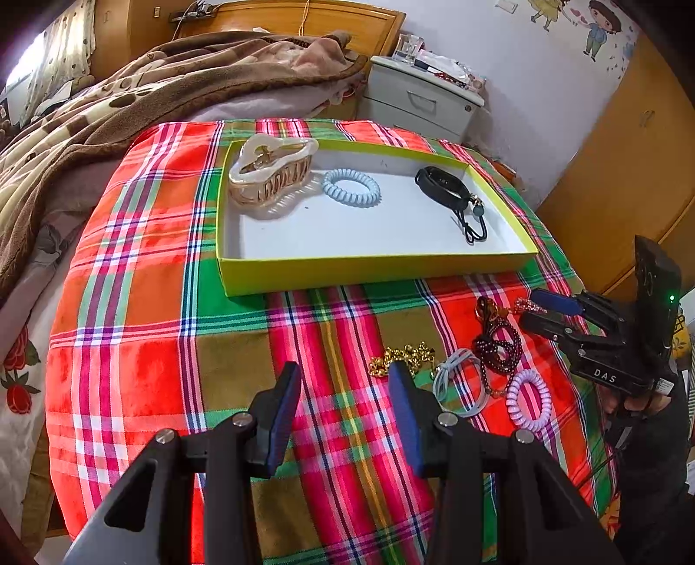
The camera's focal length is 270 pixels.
Tell me the distance from the viewpoint to point [432, 264]. No need to be exact. Answer in a sentence. -> Point [432, 264] is at a depth of 177 mm.
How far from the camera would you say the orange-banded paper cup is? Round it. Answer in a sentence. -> This photo doesn't show any orange-banded paper cup.
Does the photo show a lilac coil? Answer yes or no. -> yes
Estimate the true distance between point [531, 232] and the grey nightstand at [417, 100]. No need to be exact. Answer in a sentence. -> The distance separating point [531, 232] and the grey nightstand at [417, 100] is roughly 698 mm.
